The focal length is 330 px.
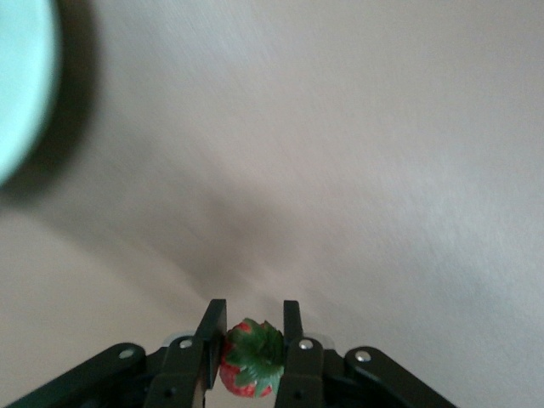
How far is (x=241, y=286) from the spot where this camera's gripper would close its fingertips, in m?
0.041

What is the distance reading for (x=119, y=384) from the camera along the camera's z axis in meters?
0.102

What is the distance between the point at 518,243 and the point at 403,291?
69mm

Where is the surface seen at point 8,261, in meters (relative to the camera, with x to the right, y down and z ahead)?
(-0.167, 0.034, 0.205)

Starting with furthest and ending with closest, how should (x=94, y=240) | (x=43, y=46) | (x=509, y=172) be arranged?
(x=94, y=240)
(x=509, y=172)
(x=43, y=46)

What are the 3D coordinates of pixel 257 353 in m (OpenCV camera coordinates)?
(-0.007, 0.061, 0.139)

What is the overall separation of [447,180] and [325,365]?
0.405 ft

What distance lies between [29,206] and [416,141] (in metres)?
0.227

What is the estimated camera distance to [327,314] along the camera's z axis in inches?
7.98

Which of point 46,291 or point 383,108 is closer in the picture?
point 383,108

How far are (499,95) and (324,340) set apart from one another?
16.7cm

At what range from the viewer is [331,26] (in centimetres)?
16.5

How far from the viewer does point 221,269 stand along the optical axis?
19.9cm

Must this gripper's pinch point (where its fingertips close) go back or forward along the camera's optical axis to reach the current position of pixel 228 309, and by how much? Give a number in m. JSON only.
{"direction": "forward", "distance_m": 0.041}

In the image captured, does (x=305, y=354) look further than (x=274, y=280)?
No

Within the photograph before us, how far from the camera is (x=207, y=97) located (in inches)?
6.95

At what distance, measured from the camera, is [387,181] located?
0.182m

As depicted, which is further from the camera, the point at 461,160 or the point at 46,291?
the point at 46,291

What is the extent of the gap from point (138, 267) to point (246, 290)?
68 millimetres

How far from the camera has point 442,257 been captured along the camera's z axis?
7.50 inches

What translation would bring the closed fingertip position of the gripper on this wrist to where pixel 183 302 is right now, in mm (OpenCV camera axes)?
(-47, -3, 42)

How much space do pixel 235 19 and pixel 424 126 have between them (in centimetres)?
11.3

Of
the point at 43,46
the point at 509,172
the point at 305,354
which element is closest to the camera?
the point at 305,354

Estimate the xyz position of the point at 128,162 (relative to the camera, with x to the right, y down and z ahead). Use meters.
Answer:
(-0.083, -0.026, 0.187)

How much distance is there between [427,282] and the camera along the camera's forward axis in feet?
0.638

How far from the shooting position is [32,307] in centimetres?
21.2

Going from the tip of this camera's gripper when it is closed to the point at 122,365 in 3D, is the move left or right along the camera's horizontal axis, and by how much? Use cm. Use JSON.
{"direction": "left", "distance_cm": 3.8}
